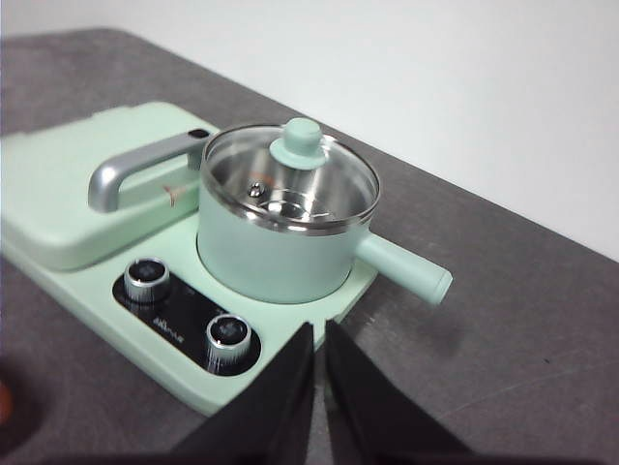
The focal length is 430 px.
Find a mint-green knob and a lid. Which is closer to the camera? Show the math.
Mint-green knob: pixel (297, 150), depth ≈ 36.2 cm
Lid: pixel (291, 179), depth ≈ 41.3 cm
Depths: 36.2 < 41.3
Closer to the camera: mint-green knob
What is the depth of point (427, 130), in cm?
73.1
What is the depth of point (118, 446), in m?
0.311
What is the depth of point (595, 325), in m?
0.534
